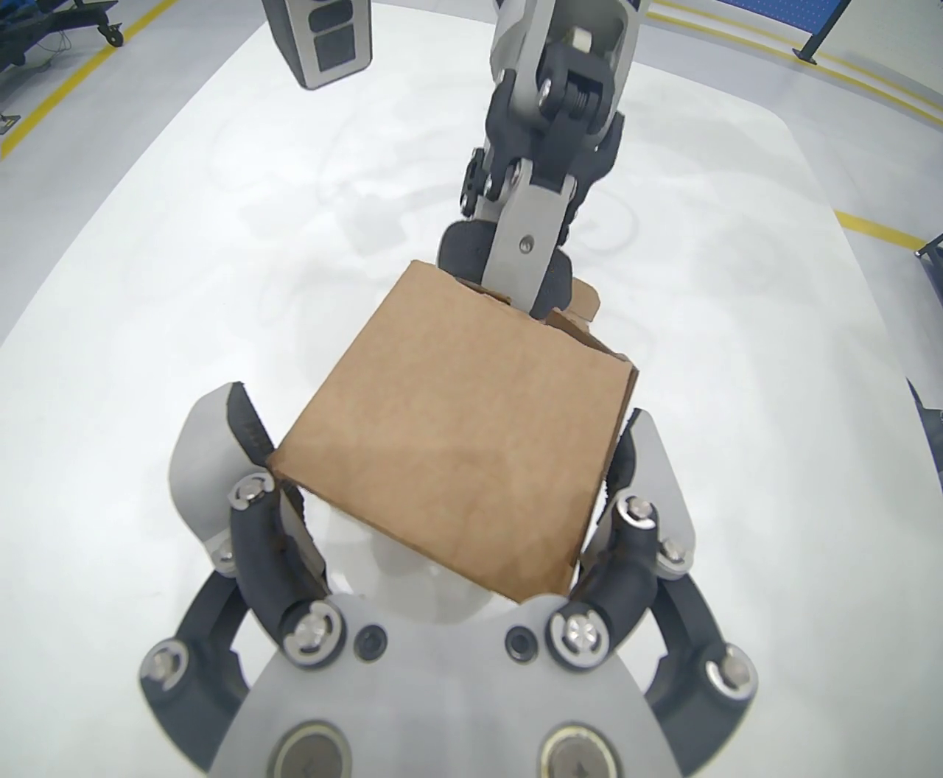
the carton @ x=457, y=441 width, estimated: 3.2 in.
